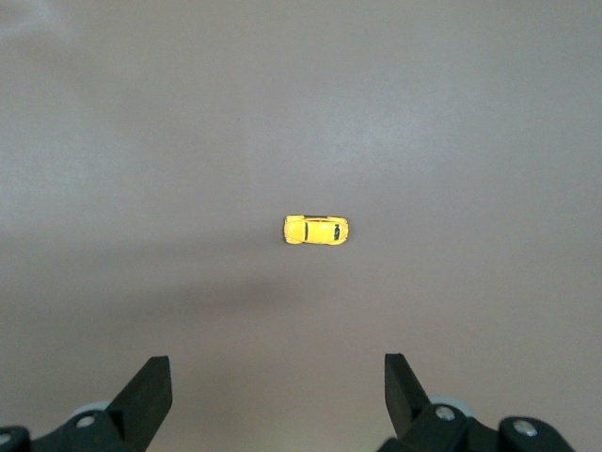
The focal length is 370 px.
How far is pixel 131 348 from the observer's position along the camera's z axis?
0.666 metres

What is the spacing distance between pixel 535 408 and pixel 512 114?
52.6 cm

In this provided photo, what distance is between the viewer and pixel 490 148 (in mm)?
601

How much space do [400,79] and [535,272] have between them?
404 millimetres

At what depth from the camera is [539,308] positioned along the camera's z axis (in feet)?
2.079

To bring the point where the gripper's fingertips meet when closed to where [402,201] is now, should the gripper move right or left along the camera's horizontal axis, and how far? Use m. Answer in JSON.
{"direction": "right", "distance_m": 0.178}

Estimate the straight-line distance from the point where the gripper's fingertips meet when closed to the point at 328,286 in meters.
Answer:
0.482

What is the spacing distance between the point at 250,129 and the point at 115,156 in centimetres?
23.9

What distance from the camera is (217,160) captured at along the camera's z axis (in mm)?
617

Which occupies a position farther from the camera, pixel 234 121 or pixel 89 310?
pixel 89 310

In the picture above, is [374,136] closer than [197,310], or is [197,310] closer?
[374,136]

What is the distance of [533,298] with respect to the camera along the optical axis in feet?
2.073

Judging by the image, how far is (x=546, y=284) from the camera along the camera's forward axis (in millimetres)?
628

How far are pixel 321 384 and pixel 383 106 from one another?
0.500 m

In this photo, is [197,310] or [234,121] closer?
[234,121]

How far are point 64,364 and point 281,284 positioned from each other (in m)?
0.438

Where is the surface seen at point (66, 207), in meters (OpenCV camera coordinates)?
(-0.417, -0.035, 0.635)

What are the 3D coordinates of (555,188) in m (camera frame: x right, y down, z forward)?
(0.424, -0.065, 0.606)

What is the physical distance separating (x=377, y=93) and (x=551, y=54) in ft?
0.931

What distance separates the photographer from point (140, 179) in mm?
625

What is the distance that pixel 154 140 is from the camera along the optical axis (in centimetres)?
61.6

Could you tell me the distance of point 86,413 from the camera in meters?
0.112

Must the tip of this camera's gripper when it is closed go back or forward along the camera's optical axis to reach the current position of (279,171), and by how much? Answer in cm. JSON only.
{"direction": "forward", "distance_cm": 45.3}

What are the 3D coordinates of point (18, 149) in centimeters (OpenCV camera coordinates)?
(-49.3, -13.5, 62.4)

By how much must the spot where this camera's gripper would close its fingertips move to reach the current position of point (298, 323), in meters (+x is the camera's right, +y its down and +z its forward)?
(0.003, 0.111, 0.487)
